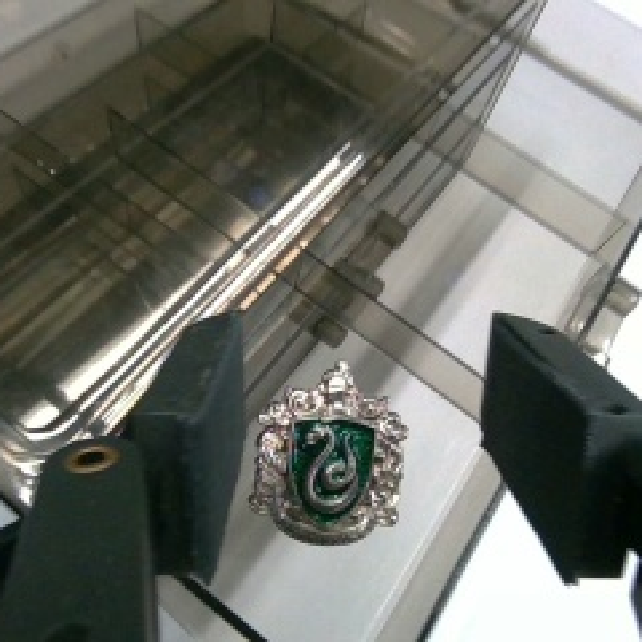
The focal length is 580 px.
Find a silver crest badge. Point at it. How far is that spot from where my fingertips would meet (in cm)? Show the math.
Where the fingertips would meet: at (365, 359), depth ≈ 11.4 cm
Silver crest badge: at (330, 445), depth ≈ 11.9 cm
Forward = object depth - fingertip depth = 11.9 - 11.4 = 0.5 cm
Right of the fingertips ≈ -0.7 cm
Down from the fingertips ≈ 1.8 cm
Total distance = √(forward² + right² + down²) = √(0.5² + (-0.7)² + 1.8²) = 2.0 cm
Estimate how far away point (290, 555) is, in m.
0.197
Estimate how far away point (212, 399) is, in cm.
7.7
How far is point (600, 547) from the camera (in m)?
0.074
